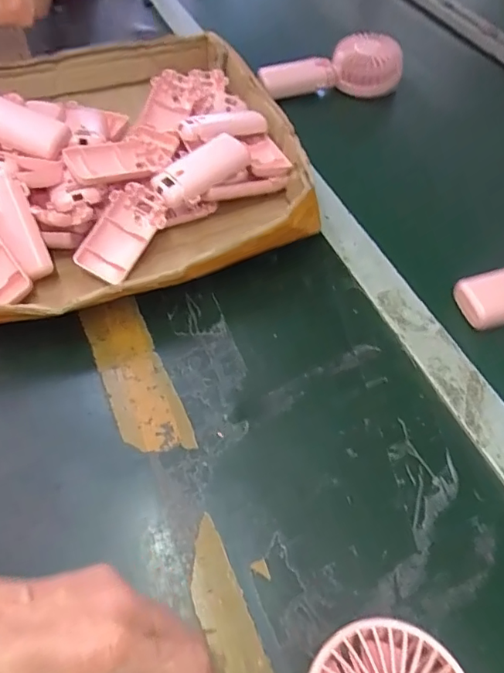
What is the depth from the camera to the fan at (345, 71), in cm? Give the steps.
Edges: (258, 70), (403, 68)
Physical span across the view: about 18.7 cm
Span in pixels = sqrt((403 - 258)^2 + (70 - 68)^2) = 145 px
Focal length: about 510 px
Depth = focal length * physical span / span in pixels = 510 * 18.7 / 145 = 65.8 cm
